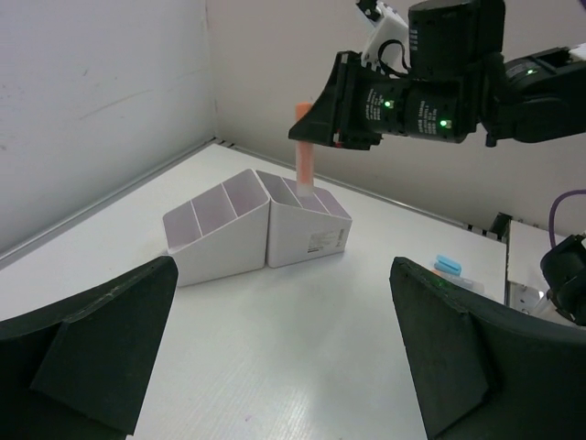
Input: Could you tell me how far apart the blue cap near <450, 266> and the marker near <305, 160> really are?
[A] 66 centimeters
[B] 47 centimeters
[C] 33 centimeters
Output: C
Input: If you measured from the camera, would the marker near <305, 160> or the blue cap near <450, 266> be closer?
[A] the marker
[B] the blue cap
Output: A
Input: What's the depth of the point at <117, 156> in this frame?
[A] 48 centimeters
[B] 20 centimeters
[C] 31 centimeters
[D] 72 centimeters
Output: D
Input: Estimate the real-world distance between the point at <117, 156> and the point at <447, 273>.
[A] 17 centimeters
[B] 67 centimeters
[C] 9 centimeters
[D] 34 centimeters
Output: B
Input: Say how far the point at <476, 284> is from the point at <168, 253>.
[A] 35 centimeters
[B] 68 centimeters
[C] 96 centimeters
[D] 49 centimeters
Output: D
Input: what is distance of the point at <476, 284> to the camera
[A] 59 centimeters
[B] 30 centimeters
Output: A
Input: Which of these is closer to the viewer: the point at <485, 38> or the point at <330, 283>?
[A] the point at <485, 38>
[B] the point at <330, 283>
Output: A
